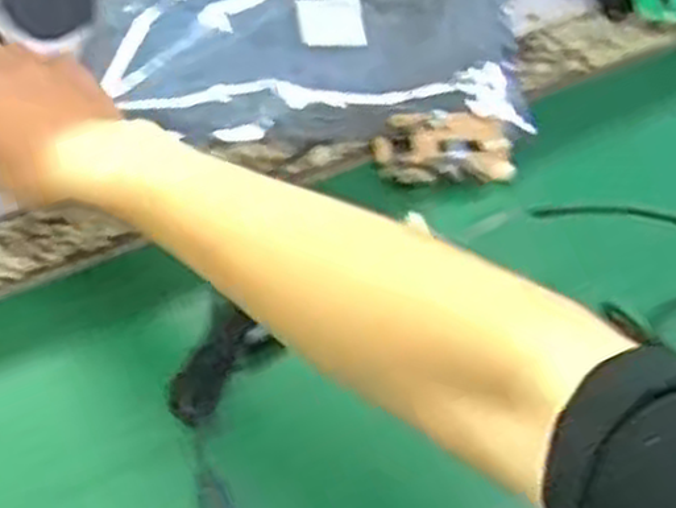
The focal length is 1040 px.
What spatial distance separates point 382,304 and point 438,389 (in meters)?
0.039

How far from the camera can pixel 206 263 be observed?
19.14 inches

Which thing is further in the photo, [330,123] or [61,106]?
[330,123]

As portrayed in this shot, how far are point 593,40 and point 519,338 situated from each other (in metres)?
0.455

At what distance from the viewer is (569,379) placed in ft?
1.227

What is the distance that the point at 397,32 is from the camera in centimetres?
74.0

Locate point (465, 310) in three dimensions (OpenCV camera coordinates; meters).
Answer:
(0.045, 0.021, 0.394)

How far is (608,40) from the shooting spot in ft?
2.552

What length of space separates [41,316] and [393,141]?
24.8cm

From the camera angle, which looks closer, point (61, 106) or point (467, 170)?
point (61, 106)

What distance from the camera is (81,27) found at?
0.699 m

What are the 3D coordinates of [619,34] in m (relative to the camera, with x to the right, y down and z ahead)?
(0.196, -0.156, 0.780)

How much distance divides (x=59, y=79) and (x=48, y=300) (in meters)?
0.137

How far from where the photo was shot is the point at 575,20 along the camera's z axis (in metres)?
0.803

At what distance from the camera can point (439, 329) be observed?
40.3 cm

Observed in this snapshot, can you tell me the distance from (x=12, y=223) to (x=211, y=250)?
182 mm

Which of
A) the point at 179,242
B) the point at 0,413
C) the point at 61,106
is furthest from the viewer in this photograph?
the point at 0,413

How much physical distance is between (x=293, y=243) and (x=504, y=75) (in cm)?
31.3

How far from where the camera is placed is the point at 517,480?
1.345ft

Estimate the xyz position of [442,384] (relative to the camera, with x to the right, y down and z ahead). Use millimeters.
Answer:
(39, 50, 413)

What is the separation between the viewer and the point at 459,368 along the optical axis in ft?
1.324

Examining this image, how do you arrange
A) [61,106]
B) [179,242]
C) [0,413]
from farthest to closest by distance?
[0,413], [61,106], [179,242]

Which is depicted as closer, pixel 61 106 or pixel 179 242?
pixel 179 242
